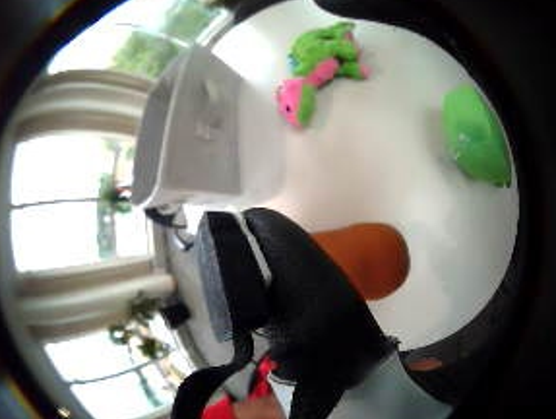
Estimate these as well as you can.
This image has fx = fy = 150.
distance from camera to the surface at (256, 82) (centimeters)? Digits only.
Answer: 28.1
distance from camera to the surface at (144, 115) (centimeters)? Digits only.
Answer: 27.2
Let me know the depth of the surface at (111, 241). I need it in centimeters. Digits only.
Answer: 133.2
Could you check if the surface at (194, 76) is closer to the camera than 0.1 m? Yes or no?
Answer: No.
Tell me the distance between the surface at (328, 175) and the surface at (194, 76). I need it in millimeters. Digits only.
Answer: 291
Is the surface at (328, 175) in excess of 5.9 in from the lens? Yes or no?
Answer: Yes.
